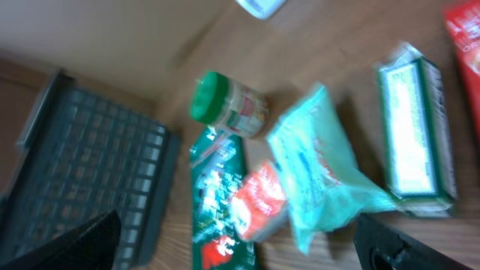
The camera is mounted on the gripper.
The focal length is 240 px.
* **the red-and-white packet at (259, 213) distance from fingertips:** 14.3 cm
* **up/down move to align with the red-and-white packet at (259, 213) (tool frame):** 9.3 cm down
